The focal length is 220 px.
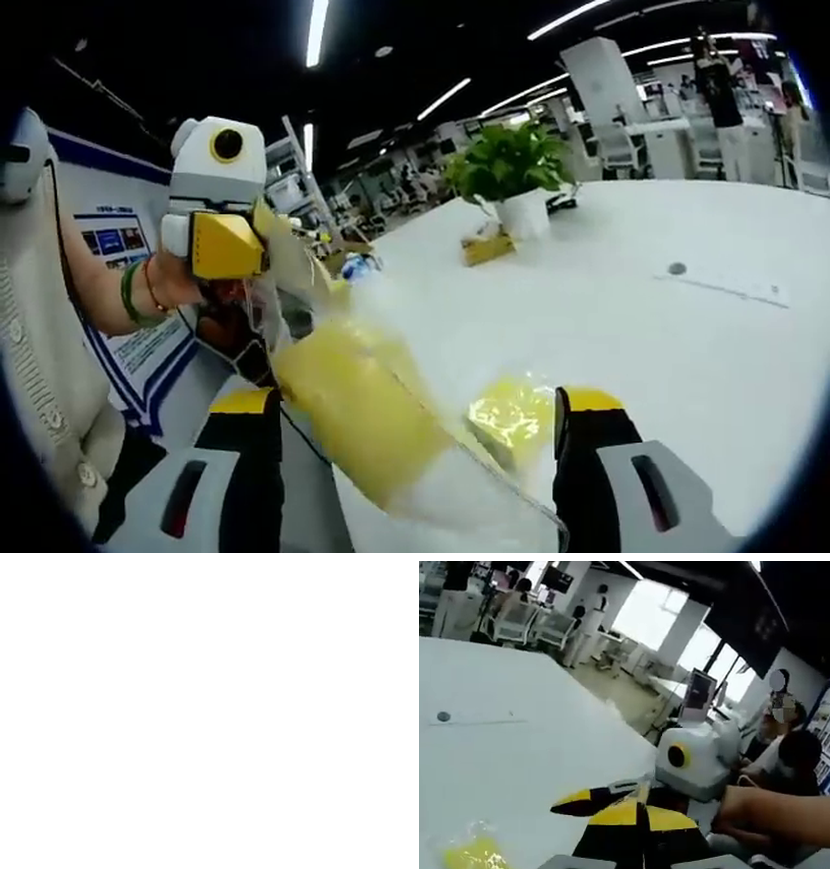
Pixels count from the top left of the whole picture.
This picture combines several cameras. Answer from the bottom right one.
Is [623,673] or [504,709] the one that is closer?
[504,709]

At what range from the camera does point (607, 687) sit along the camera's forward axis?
390.4cm

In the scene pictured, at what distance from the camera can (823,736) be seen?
2.149 meters

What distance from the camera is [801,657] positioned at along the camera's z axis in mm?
3272

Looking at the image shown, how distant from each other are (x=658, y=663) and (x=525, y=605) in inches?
135.63

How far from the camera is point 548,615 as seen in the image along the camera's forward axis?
9.386 feet

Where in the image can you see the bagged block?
(475, 866)

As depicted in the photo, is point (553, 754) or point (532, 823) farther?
point (553, 754)

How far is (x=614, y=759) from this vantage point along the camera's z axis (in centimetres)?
64.9

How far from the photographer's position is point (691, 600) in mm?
4636

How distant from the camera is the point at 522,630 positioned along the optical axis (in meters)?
2.393

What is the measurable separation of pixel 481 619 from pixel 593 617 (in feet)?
5.972

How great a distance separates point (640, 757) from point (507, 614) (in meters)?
2.351

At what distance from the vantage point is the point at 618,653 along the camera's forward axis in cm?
478.8

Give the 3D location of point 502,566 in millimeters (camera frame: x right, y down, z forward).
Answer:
(-1881, -2153, 2260)

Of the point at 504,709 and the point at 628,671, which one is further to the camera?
the point at 628,671

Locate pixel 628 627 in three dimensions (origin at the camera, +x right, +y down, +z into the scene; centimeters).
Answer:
(9.6, -230.1, 536.5)

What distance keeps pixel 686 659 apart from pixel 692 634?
62.7 centimetres
